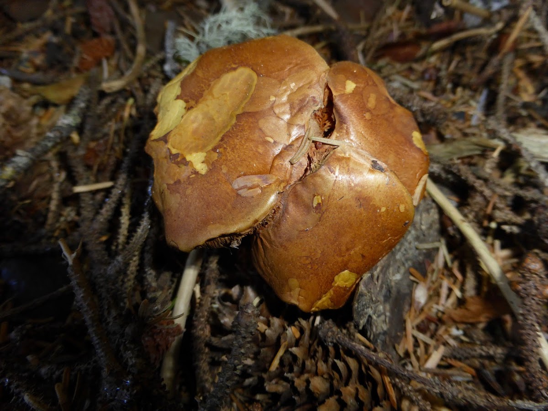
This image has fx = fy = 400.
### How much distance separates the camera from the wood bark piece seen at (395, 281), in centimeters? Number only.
14.7

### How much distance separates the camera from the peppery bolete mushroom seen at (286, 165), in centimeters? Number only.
11.7

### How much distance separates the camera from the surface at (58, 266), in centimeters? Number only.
15.8

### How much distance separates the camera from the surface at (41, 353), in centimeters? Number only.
14.3

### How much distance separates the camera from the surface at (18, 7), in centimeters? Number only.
19.9

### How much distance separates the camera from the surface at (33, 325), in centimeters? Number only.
14.8

